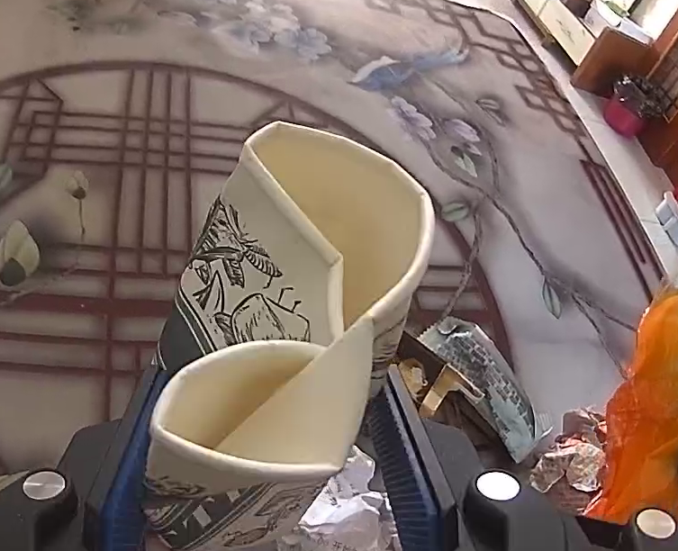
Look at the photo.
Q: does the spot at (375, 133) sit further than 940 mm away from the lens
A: no
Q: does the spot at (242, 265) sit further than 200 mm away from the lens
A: no
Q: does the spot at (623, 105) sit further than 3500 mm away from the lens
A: no
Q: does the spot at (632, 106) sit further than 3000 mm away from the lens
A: no
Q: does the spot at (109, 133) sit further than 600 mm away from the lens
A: no
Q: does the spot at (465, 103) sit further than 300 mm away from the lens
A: yes
